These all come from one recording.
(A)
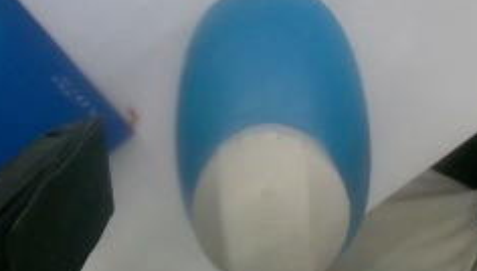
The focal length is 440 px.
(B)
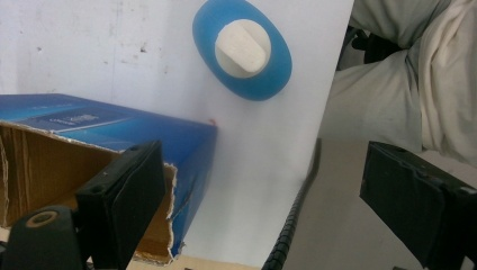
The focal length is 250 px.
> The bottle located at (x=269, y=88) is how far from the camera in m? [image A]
0.098 meters.
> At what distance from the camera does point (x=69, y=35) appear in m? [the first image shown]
0.275 meters.
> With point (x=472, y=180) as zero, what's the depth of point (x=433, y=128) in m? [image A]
-0.241 meters.
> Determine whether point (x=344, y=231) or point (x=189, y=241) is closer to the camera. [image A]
Point (x=344, y=231).
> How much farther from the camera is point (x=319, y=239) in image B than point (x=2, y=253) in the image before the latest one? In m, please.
1.003 meters.
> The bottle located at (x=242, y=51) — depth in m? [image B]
0.134 meters.
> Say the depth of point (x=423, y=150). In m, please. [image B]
0.447 meters.
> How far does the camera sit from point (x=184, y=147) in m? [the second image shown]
0.235 meters.
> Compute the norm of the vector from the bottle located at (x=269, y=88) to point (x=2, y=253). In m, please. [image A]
0.059 meters.
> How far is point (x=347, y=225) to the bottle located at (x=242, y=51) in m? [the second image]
1.109 meters.
